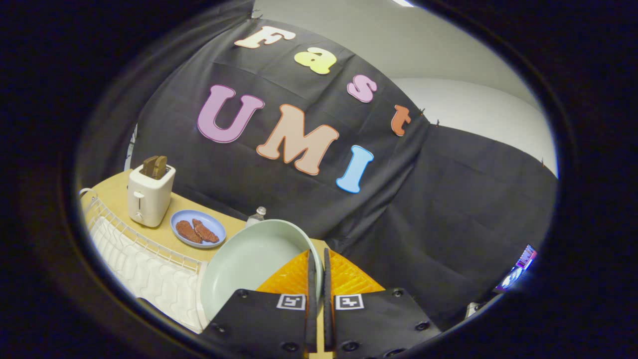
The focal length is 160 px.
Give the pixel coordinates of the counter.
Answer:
(172, 235)

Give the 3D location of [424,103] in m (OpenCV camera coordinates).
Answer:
(1.227, -1.124, 1.426)

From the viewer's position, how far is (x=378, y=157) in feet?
3.44

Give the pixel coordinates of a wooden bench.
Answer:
(117, 191)

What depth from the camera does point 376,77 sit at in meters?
0.89

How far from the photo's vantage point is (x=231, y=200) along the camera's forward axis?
74.9cm

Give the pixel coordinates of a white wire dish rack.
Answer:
[144,249]

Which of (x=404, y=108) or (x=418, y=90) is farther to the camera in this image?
(x=418, y=90)

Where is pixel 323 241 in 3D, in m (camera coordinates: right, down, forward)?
(0.009, 0.389, 0.943)

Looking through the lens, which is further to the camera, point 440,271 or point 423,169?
point 423,169

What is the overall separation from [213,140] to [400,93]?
4.503 ft

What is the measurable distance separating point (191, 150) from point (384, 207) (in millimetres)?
1299

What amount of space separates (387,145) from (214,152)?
1.07 metres

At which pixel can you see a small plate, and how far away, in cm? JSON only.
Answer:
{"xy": [198, 229], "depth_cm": 43.4}

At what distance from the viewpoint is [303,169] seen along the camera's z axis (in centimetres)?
85.3

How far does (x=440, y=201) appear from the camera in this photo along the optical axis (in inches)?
36.56

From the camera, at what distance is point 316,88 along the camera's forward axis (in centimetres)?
75.3

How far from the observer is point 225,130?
0.64 metres

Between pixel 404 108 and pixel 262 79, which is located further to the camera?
pixel 404 108

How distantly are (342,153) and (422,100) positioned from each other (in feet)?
5.24

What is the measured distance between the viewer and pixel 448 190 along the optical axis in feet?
2.98

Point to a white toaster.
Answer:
[149, 197]
